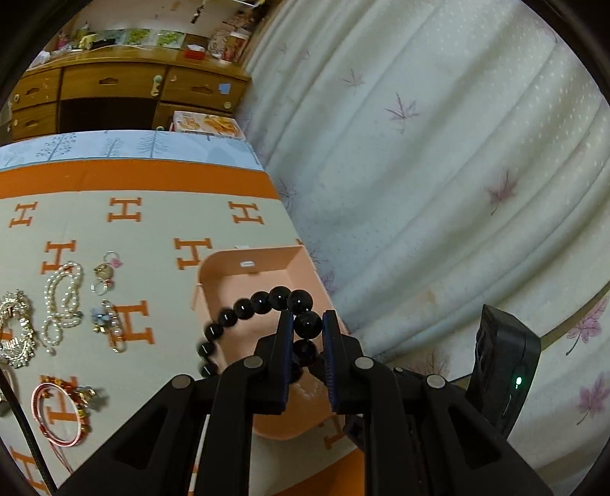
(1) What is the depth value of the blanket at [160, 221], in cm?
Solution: 24.7 cm
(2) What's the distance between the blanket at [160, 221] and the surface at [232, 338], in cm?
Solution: 16.6 cm
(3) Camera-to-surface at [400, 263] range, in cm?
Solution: 30.6 cm
